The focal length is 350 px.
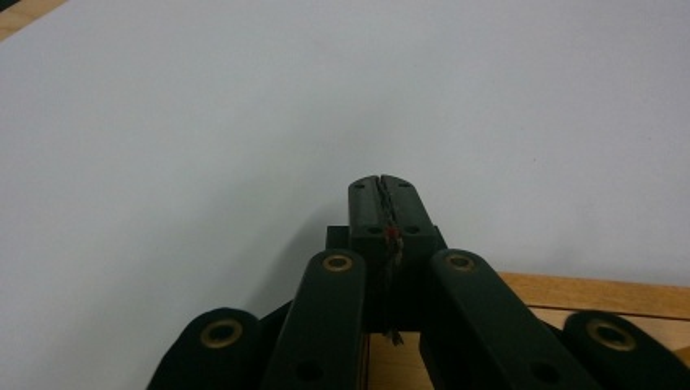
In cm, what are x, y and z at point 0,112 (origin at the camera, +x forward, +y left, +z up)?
(15.6, 15.3, 3.7)

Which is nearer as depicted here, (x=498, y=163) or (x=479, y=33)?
(x=498, y=163)

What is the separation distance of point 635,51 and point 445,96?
97 millimetres

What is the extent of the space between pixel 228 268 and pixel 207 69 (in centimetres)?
9.8

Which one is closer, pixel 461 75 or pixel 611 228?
pixel 611 228

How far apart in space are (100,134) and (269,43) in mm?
86

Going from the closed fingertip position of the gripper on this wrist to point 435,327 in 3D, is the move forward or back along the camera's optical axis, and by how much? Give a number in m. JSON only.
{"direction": "back", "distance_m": 0.046}

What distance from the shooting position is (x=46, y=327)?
0.379 ft

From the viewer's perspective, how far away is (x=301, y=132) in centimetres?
14.8

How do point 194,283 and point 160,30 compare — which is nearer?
point 194,283

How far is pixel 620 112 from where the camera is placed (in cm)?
15.0

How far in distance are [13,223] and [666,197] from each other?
24.6 centimetres

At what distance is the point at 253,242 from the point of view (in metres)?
0.127

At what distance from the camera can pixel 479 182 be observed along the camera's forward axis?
0.136 m

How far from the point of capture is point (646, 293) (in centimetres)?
10.1

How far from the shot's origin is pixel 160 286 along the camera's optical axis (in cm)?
12.1

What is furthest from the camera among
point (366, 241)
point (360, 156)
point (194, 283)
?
point (360, 156)

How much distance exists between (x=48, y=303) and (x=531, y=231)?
17.0 centimetres

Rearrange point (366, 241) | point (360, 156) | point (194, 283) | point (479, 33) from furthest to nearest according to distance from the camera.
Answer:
point (479, 33) → point (360, 156) → point (194, 283) → point (366, 241)

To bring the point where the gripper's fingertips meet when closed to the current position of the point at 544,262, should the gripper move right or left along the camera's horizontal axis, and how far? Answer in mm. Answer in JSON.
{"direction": "right", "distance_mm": 60}

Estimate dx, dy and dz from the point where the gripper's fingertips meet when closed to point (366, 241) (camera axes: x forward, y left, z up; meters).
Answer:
(-0.041, 0.005, -0.002)

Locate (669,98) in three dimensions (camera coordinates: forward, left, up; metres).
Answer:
(0.153, -0.141, 0.042)

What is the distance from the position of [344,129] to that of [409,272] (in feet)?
0.287

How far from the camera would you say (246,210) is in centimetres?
13.3

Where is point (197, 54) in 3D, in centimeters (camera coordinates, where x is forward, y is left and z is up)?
(16.9, 7.1, 6.8)

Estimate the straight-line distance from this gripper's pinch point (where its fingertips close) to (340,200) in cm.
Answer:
2.4

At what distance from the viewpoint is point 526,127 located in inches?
5.79
